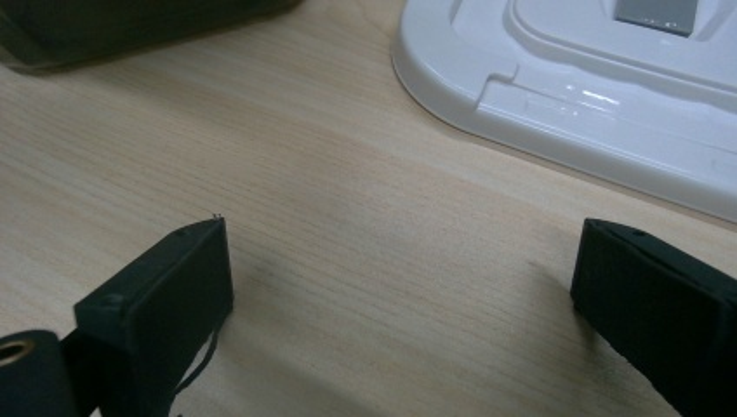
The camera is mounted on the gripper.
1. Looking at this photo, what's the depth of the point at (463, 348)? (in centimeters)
The point at (463, 348) sits about 9.4 cm away.
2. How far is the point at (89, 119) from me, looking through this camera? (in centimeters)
13.0 cm or so.
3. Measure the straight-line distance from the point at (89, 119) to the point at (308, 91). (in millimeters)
About 76 mm, straight-line.
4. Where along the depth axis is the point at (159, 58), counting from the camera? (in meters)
Its depth is about 0.144 m.
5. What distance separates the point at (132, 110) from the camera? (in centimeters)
The point at (132, 110) sits about 13.2 cm away.
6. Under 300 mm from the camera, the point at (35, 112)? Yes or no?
yes
